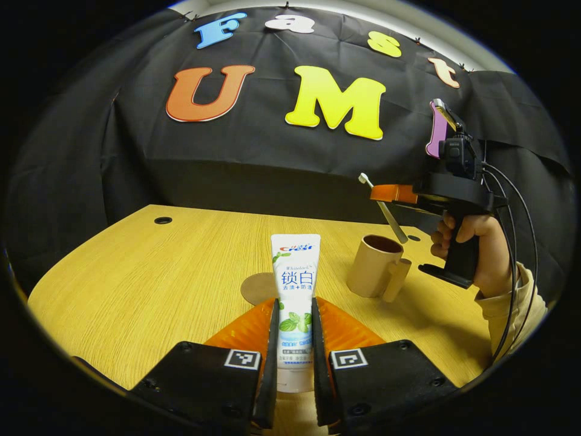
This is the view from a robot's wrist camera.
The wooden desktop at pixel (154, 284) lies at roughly 214 mm from the camera.
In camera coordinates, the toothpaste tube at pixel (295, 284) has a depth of 135 mm.
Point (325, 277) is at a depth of 312 mm.
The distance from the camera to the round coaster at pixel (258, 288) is 262 mm.
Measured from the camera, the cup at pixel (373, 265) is 241 mm away.
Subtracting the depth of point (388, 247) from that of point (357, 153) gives 316 mm.
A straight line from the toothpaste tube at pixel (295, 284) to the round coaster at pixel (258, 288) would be 150 mm long.
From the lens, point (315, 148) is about 562 mm away.
